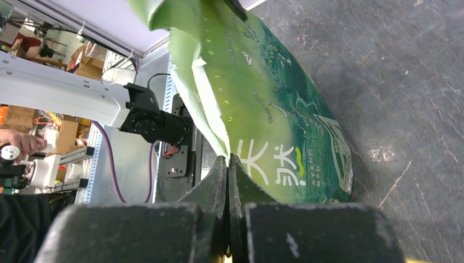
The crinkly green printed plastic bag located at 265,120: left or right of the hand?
Right, judging by the image.
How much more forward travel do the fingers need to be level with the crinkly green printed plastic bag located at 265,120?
Approximately 3.3 centimetres.
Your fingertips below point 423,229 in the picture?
No.
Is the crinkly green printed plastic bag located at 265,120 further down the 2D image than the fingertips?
No.
